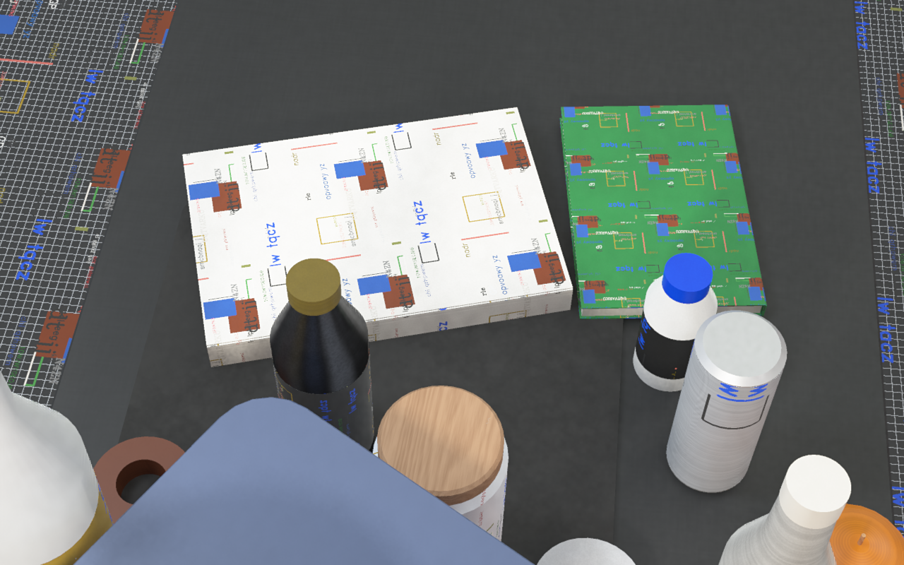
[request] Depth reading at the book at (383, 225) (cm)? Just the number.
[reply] 103
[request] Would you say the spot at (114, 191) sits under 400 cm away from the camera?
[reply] Yes.
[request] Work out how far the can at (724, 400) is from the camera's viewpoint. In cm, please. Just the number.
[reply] 85
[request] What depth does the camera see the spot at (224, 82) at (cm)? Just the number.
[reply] 115
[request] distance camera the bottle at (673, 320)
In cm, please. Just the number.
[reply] 93
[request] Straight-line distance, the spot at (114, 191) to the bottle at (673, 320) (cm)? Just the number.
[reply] 147
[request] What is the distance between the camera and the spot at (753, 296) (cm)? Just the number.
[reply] 102
